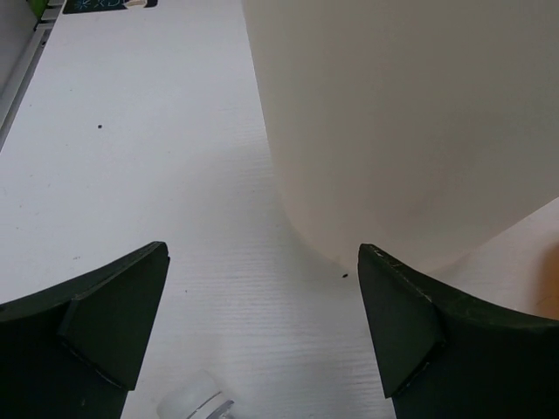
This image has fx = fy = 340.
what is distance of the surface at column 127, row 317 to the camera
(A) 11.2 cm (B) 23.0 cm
(A)

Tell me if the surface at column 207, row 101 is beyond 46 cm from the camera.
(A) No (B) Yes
(A)

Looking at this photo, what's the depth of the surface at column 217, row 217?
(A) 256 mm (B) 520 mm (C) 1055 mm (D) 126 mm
(A)

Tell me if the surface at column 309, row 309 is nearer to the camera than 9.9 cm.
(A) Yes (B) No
(B)

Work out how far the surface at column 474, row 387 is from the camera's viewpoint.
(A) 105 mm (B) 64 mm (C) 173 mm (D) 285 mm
(B)

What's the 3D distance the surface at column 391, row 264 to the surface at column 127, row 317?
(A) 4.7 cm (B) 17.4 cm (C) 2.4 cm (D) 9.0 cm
(D)

